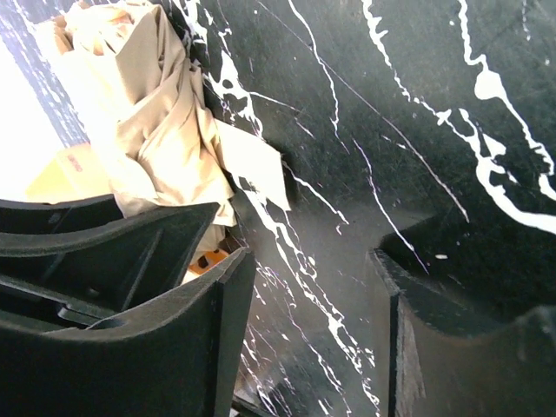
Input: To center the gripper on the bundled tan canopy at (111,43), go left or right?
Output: left
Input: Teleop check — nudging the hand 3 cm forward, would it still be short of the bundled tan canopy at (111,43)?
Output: Yes.
